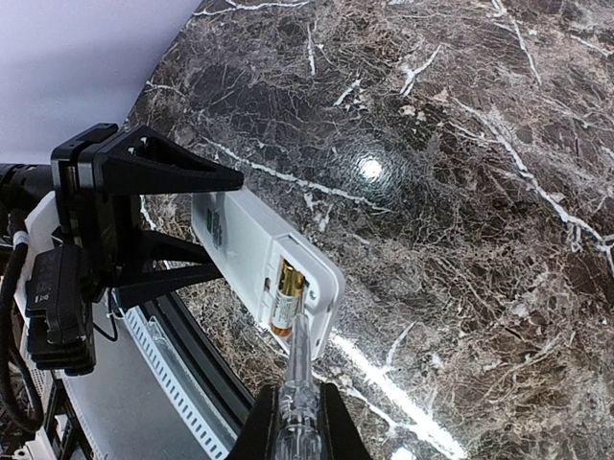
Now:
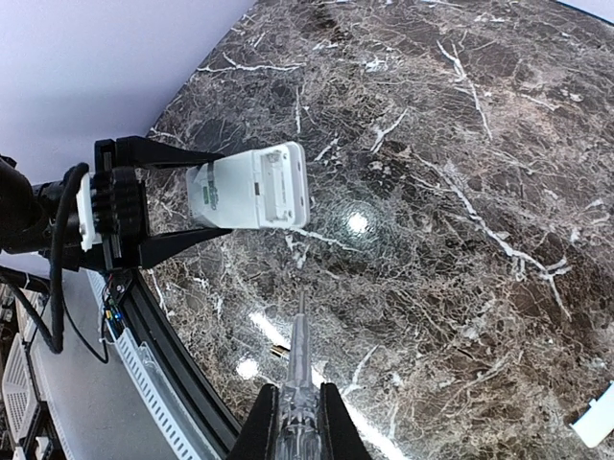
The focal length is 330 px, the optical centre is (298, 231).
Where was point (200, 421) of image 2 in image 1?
[218, 402]
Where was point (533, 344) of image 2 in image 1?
[587, 325]
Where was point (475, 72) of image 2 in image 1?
[516, 7]
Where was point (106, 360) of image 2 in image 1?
[115, 338]
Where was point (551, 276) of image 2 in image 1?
[608, 248]
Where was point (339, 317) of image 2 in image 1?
[370, 289]
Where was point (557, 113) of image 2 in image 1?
[611, 60]
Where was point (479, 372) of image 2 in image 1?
[527, 354]
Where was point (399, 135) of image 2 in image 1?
[433, 75]
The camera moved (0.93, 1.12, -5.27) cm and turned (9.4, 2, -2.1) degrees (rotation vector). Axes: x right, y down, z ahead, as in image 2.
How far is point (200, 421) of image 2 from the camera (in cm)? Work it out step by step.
Same point in image 1: (218, 402)
Lens distortion: too large to triangulate
Depth ≈ 35.9 cm
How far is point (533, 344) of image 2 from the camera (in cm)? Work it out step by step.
Same point in image 1: (587, 325)
Lens distortion: too large to triangulate
Depth ≈ 22.6 cm
